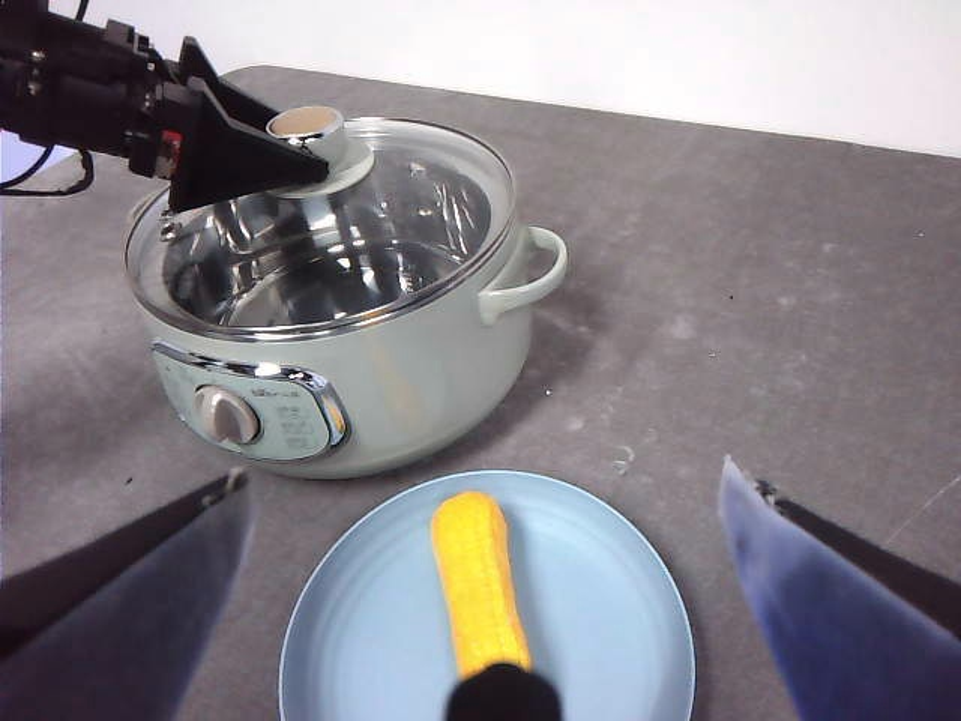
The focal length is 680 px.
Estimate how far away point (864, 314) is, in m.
0.504
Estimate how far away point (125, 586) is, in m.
0.076
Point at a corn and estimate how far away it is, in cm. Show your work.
Location: (469, 526)
Endpoints: (462, 492), (492, 662)
Apparent size = √((492 - 462)² + (662 - 492)²) = 173 px
Real size ≈ 9.1 cm
Distance = focal length · real size / apparent size = 680 · 9.1 / 173 = 35.8 cm
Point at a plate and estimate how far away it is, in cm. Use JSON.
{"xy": [368, 654], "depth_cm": 5.8}
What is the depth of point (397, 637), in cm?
7.0
